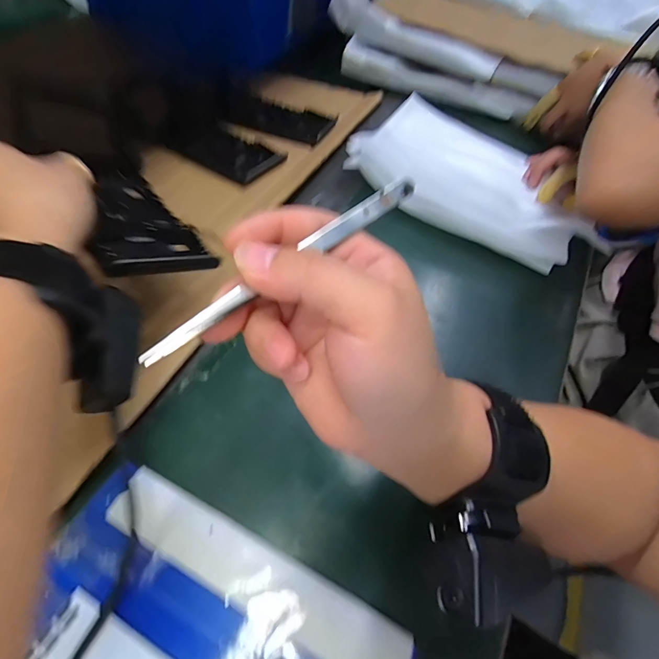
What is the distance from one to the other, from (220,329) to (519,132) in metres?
0.596

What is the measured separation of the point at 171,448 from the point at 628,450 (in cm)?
29.5

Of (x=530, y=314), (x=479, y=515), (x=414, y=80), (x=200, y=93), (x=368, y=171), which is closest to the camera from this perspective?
(x=479, y=515)

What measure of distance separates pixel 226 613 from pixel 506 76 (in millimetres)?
683

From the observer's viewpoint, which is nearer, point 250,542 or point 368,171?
point 250,542

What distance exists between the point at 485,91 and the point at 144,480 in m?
0.629

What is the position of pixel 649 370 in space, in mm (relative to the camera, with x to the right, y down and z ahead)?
(399, 51, 467)

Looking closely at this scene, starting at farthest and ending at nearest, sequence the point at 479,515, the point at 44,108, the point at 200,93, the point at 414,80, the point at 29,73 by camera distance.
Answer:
1. the point at 29,73
2. the point at 414,80
3. the point at 200,93
4. the point at 44,108
5. the point at 479,515

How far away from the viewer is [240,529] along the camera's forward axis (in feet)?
0.758

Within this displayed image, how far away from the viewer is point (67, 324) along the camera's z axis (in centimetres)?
17.3

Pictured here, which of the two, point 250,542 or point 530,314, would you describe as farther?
point 530,314

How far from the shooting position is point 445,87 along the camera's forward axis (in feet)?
1.850

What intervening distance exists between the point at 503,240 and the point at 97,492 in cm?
41.0

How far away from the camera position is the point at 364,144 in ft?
1.376

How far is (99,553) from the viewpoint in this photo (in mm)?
218

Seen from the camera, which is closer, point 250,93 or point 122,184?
point 122,184

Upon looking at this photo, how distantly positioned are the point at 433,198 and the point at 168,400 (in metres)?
0.338

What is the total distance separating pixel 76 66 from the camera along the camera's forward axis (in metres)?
0.709

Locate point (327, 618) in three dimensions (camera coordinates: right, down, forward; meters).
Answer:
(-0.001, 0.161, 0.209)

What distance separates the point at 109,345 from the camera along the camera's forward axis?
0.687 ft

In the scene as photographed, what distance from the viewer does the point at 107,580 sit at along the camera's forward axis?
209 mm

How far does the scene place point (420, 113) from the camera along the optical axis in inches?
19.39

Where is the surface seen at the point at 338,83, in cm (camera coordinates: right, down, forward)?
(1.4, -38.3, 58.4)
